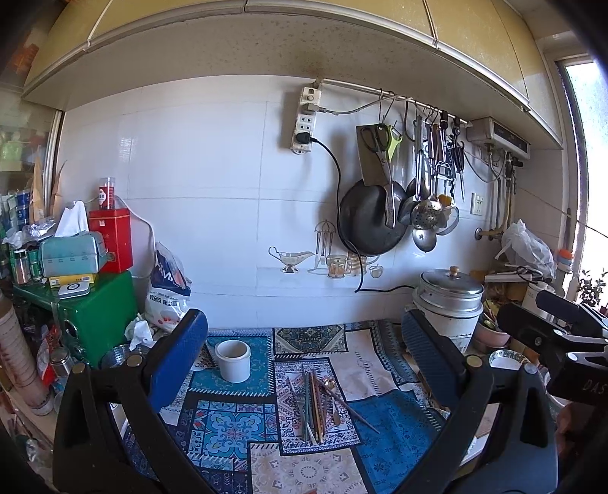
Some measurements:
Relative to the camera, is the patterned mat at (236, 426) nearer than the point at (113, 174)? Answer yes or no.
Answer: Yes
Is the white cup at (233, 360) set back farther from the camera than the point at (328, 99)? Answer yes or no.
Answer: No
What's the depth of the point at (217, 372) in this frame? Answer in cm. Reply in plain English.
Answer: Looking through the camera, the point at (217, 372) is about 55.1 cm away.
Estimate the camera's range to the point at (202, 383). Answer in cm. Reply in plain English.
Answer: The range from the camera to the point at (202, 383) is 49.7 cm.
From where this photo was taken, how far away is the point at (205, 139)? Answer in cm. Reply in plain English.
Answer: The distance between the lens and the point at (205, 139) is 58.1 cm.
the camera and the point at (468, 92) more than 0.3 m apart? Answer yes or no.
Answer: Yes
